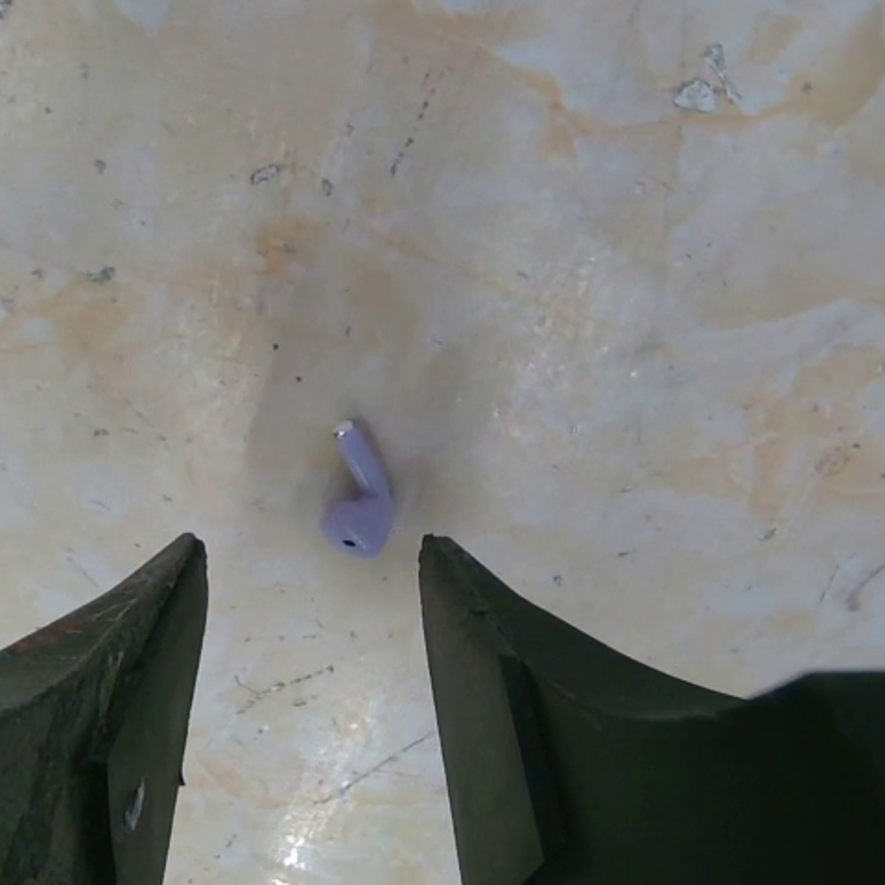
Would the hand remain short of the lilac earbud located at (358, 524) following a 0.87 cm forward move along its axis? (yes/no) Yes
